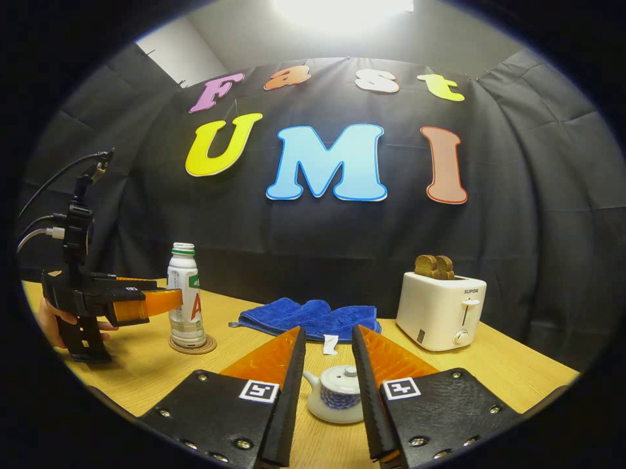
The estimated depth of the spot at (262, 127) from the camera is 0.683 m.
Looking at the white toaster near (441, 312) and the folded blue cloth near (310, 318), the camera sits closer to the white toaster.
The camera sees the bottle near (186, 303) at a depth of 0.272 m.
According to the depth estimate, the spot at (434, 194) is 0.545 m from the camera.
